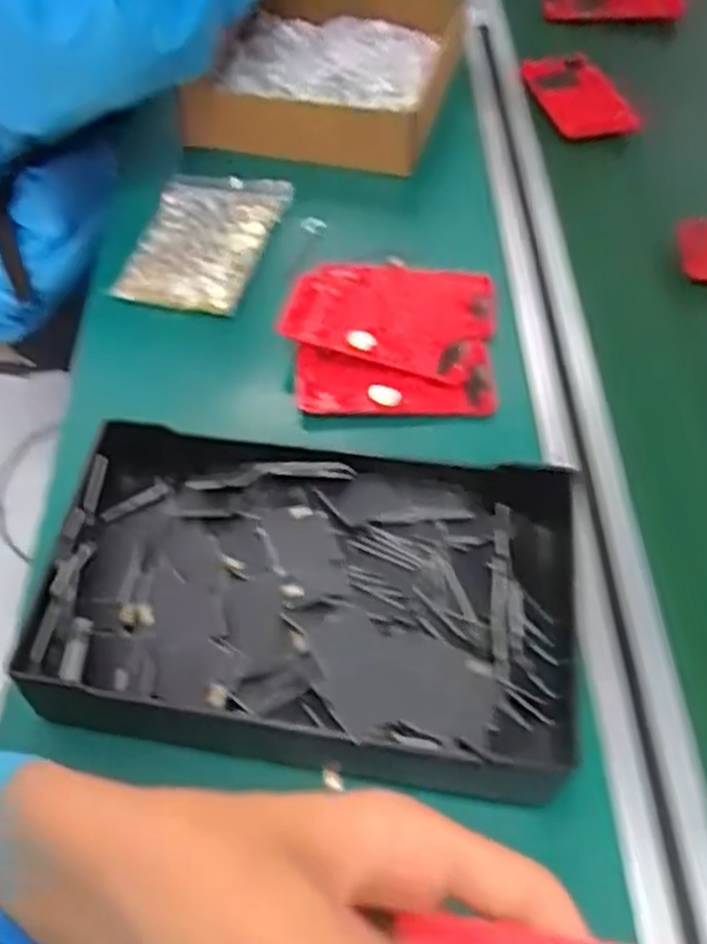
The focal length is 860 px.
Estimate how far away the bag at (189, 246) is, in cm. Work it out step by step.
Edge pixels: (108, 293), (290, 184)
Physical span ≈ 16.0 cm
Span in the image = √((290 − 108)² + (293 − 184)²) = 212 px
Depth = focal length × physical span / span in the image = 860 × 16.0 / 212 = 64.9 cm
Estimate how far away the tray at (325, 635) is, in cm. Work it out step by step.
Edge pixels: (22, 621), (575, 678)
Physical span ≈ 27.5 cm
Span in the image = √((575 − 22)² + (678 − 621)²) = 556 px
Depth = focal length × physical span / span in the image = 860 × 27.5 / 556 = 42.5 cm
